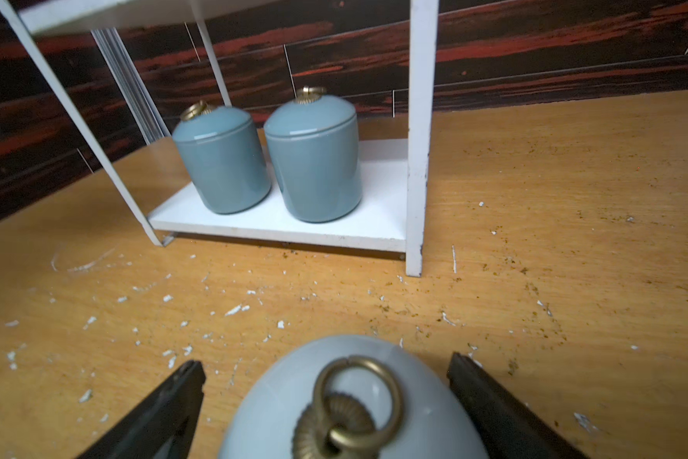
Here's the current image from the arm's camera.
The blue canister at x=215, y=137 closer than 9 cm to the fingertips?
No.
